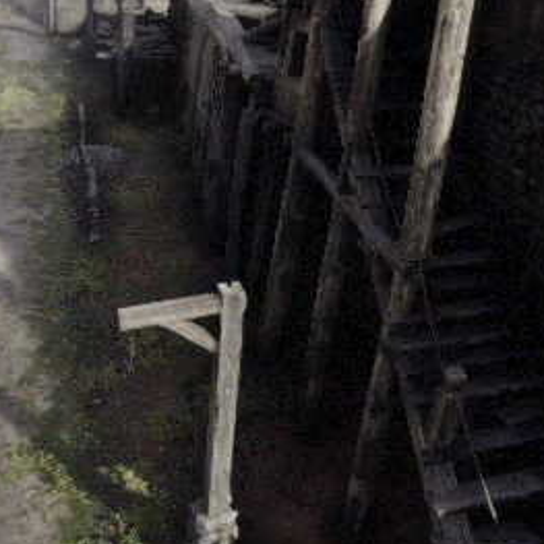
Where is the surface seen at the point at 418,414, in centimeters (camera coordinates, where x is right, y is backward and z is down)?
(198, -917, 182)

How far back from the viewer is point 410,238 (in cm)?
897

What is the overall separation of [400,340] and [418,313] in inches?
19.1

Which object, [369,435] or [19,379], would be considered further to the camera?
[19,379]

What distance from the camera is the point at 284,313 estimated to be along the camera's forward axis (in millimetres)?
14911

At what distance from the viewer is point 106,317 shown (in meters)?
16.2

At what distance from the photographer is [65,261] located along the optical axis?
718 inches

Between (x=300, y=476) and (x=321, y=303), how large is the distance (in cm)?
314

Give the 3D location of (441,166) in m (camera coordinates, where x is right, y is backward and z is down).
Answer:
(2.25, -8.51, -1.39)

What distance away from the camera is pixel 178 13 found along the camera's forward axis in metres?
26.5

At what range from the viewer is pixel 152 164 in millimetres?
23397

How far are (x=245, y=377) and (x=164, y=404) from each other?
5.53ft

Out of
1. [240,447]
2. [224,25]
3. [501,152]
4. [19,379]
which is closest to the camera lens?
[501,152]

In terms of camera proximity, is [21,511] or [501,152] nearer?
[501,152]

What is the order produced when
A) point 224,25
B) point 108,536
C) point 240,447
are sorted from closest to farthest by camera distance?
point 108,536
point 240,447
point 224,25

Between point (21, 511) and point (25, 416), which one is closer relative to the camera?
point (21, 511)

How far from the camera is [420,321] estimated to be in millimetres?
9541

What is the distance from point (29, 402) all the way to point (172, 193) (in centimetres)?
927

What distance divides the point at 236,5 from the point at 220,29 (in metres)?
2.44

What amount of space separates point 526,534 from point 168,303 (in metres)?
5.38

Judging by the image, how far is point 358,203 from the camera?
33.5 feet

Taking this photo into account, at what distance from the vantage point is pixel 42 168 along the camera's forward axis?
22.1m

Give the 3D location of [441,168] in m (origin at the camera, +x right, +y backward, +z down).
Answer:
(2.25, -8.53, -1.36)
